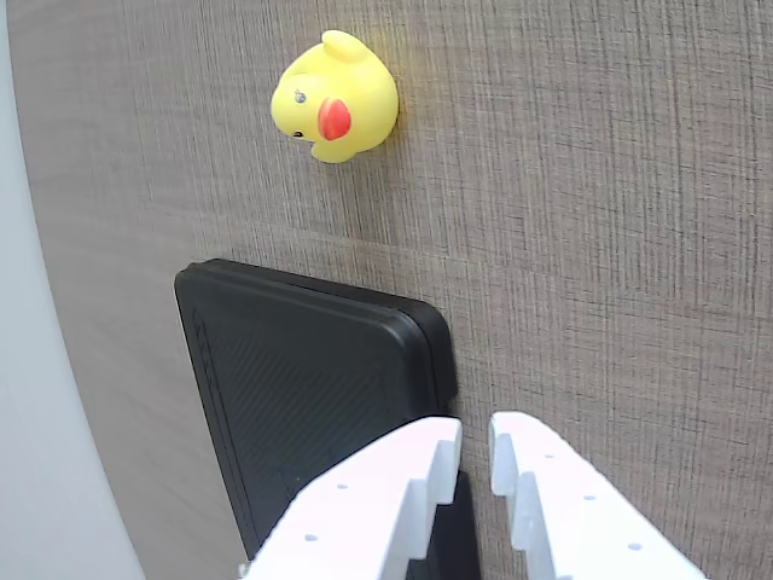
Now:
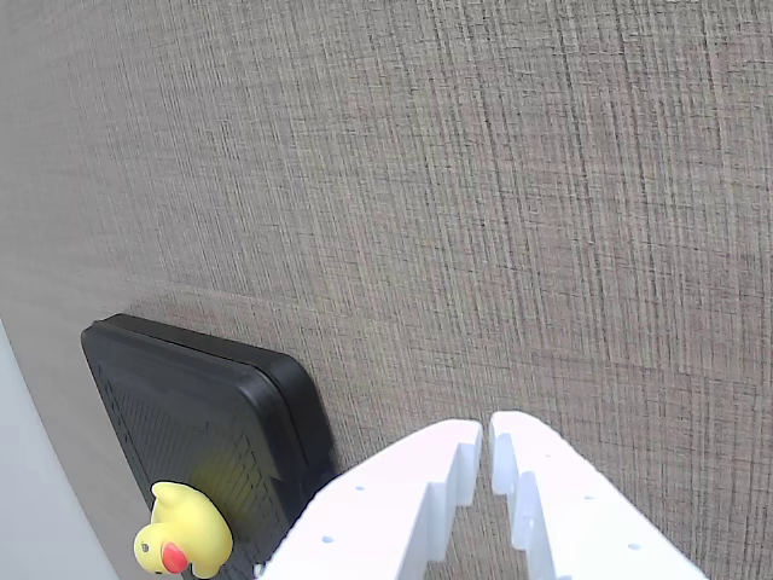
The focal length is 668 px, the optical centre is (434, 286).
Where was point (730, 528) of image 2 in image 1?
out of view
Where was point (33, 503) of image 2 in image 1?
[53, 459]
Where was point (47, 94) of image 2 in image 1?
[157, 32]
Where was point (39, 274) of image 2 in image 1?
[107, 218]
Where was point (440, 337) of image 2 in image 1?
[595, 289]
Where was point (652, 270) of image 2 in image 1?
out of view
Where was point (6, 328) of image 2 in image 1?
[46, 275]
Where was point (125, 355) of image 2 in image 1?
[233, 297]
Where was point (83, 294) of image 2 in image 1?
[169, 238]
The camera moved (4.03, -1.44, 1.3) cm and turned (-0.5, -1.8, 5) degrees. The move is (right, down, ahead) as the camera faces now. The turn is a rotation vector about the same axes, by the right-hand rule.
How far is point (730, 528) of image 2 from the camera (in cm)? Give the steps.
In image 1: out of view, so can't triangulate
Estimated depth ≈ 11.4 cm
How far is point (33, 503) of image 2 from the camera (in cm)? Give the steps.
In image 1: (53, 459)
Lens distortion: too large to triangulate
Estimated depth ≈ 31.2 cm
